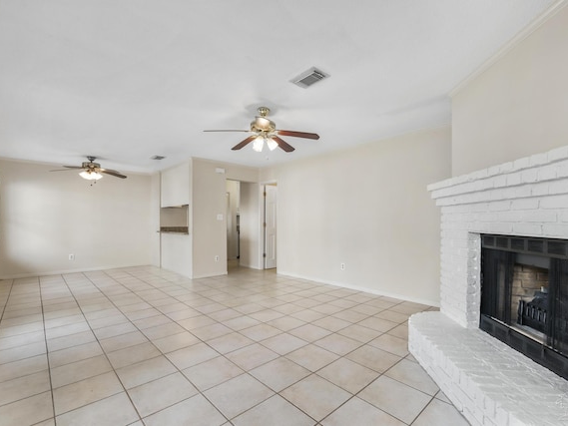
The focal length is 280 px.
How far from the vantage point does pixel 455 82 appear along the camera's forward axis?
2500 millimetres

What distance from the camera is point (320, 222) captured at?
530 centimetres

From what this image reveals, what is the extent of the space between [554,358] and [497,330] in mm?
471

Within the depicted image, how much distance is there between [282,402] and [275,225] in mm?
5168

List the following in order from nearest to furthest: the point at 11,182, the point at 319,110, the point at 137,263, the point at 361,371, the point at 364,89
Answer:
the point at 361,371, the point at 364,89, the point at 319,110, the point at 11,182, the point at 137,263

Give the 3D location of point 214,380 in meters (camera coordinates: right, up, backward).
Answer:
(-0.52, -1.26, -2.15)

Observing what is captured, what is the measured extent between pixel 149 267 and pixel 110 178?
2.38 m

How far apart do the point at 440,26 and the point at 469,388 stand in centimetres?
223

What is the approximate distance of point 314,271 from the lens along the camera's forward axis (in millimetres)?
5440

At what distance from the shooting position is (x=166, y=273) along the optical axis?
6.35 meters

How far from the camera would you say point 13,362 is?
8.15 feet

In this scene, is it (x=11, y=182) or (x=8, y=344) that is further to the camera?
(x=11, y=182)

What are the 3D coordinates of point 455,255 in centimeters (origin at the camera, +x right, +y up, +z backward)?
(152, -38, -246)

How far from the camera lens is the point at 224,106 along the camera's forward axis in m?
3.04

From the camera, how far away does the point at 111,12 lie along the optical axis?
5.66 feet

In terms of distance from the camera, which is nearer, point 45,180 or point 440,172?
point 440,172

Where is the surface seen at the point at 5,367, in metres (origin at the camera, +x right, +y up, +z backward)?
(-2.27, -1.27, -2.40)

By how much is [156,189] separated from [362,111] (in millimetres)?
5905

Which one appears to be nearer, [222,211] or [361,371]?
[361,371]

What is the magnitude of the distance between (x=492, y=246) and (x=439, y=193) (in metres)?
0.69

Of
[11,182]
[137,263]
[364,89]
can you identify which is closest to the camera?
[364,89]

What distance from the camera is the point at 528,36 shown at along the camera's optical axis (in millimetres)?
1819

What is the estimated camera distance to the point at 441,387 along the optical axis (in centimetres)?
196
